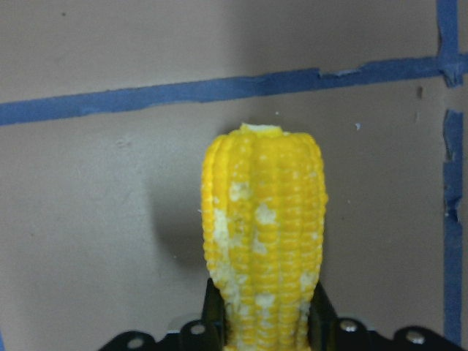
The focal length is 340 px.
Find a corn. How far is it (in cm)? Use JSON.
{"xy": [264, 197], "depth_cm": 12.1}
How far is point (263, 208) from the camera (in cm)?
12.2
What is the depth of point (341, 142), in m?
0.163
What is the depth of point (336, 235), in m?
0.171
